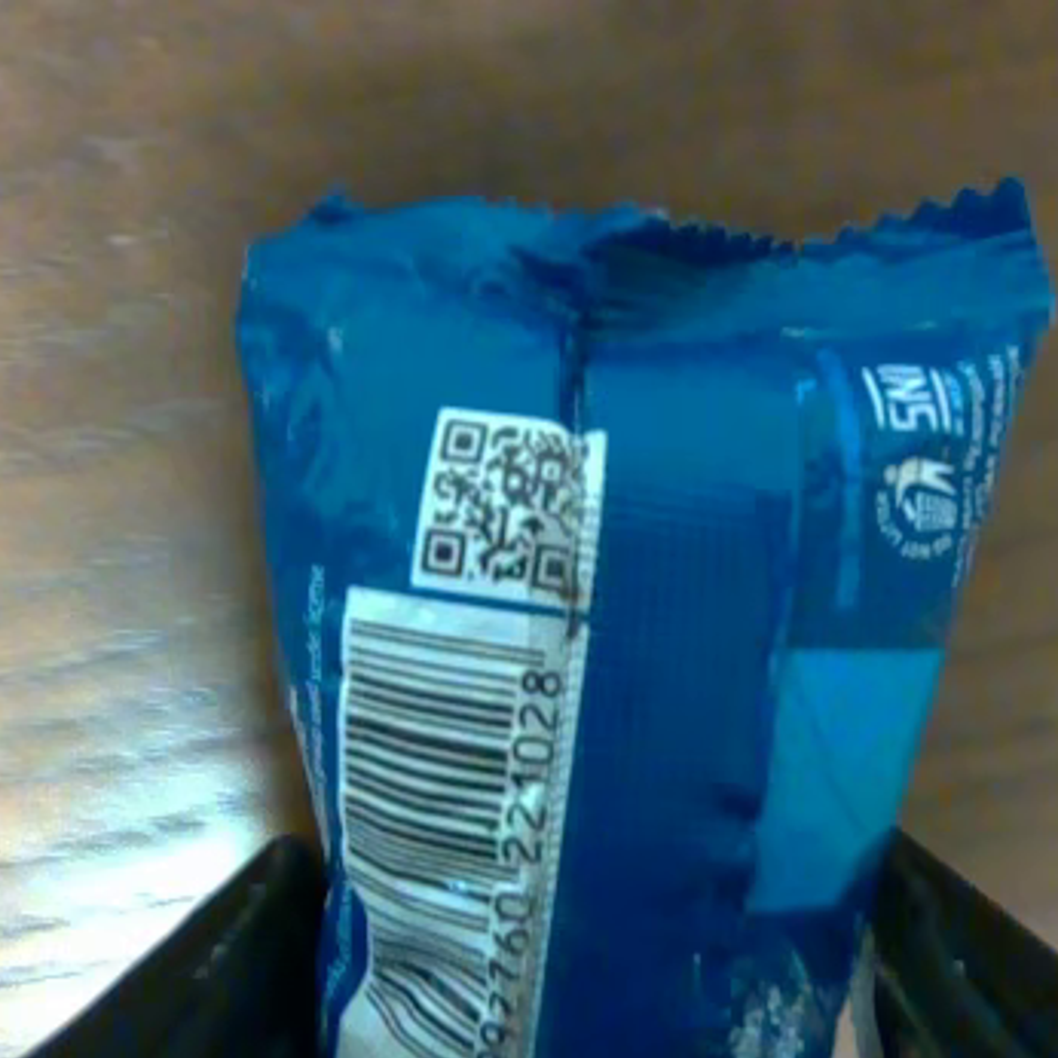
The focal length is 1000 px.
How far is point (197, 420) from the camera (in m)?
0.089
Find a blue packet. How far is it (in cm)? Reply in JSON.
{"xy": [631, 426], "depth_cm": 6.4}
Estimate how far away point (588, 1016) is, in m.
0.072
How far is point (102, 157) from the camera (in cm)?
8.5
